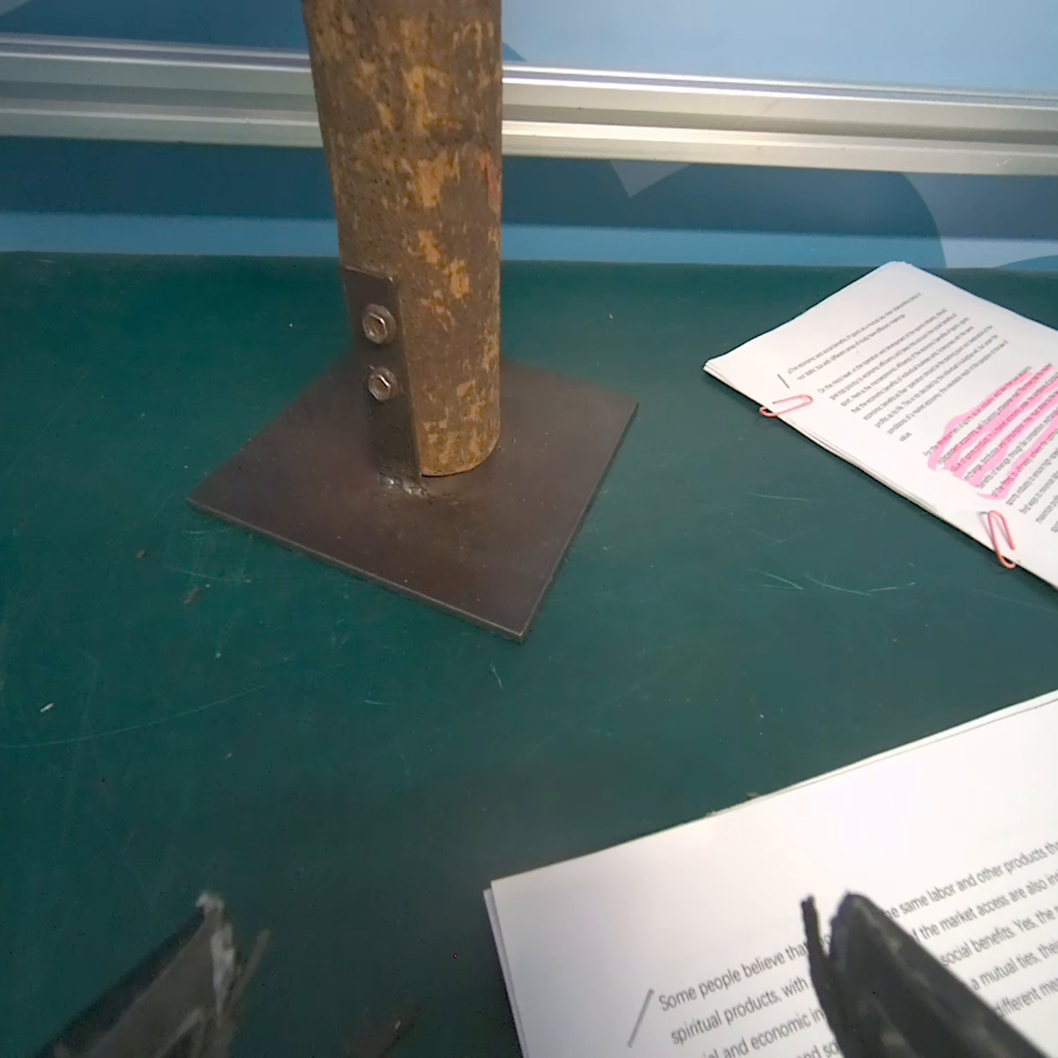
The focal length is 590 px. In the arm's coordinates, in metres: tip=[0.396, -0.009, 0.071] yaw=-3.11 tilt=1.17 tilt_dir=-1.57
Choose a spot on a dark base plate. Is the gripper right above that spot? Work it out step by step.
Dark base plate: at (413, 551)
Where the gripper would land: (515, 978)
Offset right in the image: about -0.039 m
Offset up in the image: about 0.121 m
Image right, in the arm's axes = (cos(yaw), sin(yaw)) = (cos(-3.11), sin(-3.11)) = (-1.000, -0.032)
Image up, in the arm's axes = (-sin(yaw), cos(yaw)) = (0.032, -1.000)
Move = offset right * image right + offset up * image up = -0.039 * (-1.000, -0.032) + 0.121 * (0.032, -1.000) = (0.043, -0.120) m
Target = tip + move = (0.396, -0.009) + (0.043, -0.120) = (0.439, -0.129) m
Length of the move = sqrt(0.043^2 + (-0.120)^2) = 0.127 m
Lined up (within 0.02 m)? 0.127 >= 0.02, so no
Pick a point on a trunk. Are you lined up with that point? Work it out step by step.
Trunk: at (413, 231)
Where the gripper would land: (515, 978)
Offset right in the image: about -0.036 m
Offset up in the image: about 0.156 m
Image right, in the arm's axes = (cos(yaw), sin(yaw)) = (cos(-3.11), sin(-3.11)) = (-1.000, -0.032)
Image up, in the arm's axes = (-sin(yaw), cos(yaw)) = (0.032, -1.000)
Move = offset right * image right + offset up * image up = -0.036 * (-1.000, -0.032) + 0.156 * (0.032, -1.000) = (0.041, -0.155) m
Target = tip + move = (0.396, -0.009) + (0.041, -0.155) = (0.437, -0.164) m
Length of the move = sqrt(0.041^2 + (-0.155)^2) = 0.160 m
Lined up (within 0.02 m)? 0.160 >= 0.02, so no
